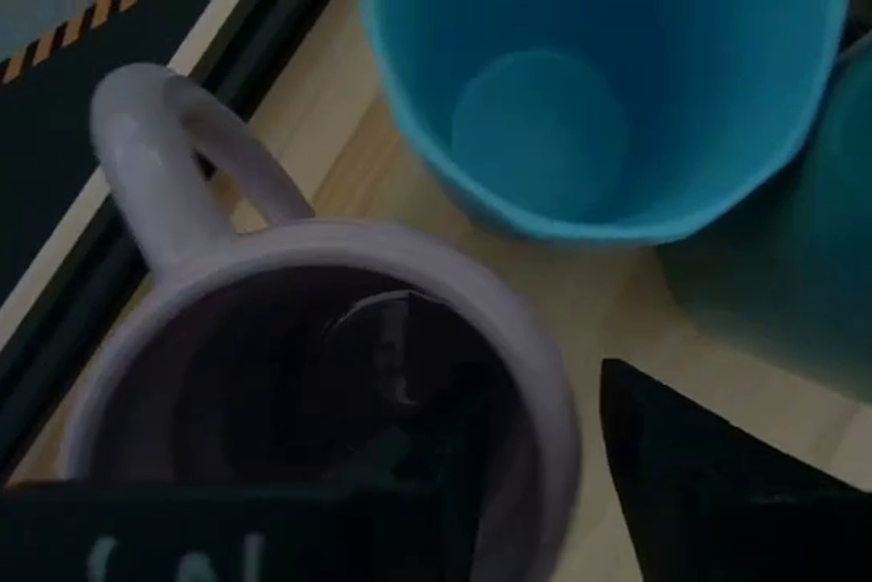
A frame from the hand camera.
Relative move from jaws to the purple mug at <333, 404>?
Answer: Left: 2.3 in / down: 0.9 in / forward: 1.2 in.
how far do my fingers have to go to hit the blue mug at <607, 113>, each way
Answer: Right: 1.0 in / up: 2.1 in / forward: 3.6 in.
